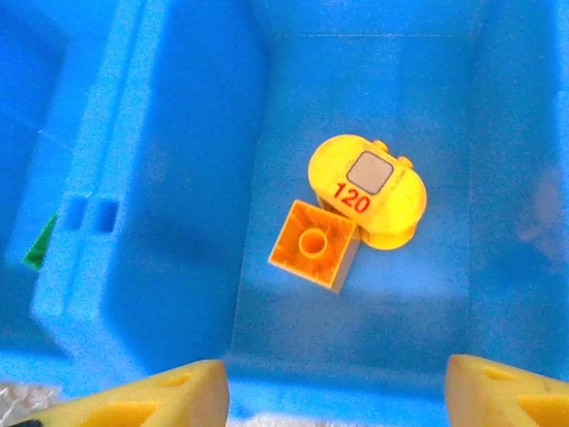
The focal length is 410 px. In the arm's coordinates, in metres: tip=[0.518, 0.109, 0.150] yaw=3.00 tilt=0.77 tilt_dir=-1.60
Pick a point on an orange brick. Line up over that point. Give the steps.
Orange brick: pixel (312, 245)
Spot straight below the gripper: (362, 367)
Error right in the image ≈ -0.020 m
Error up in the image ≈ 0.056 m
Image right, in the arm's axes = (cos(yaw), sin(yaw)) = (cos(3.00), sin(3.00)) = (-0.990, 0.141)
Image up, in the arm's axes = (-sin(yaw), cos(yaw)) = (-0.141, -0.990)
Move = error right × image right + error up × image up = -0.020 × (-0.990, 0.141) + 0.056 × (-0.141, -0.990) = (0.012, -0.058) m
New position = tip + move = (0.518, 0.109) + (0.012, -0.058) = (0.530, 0.051) m
Distance to move = √(0.012² + (-0.058)²) = 0.059 m
Lined up before moving (within 0.02 m)? 0.059 ≥ 0.02, so no
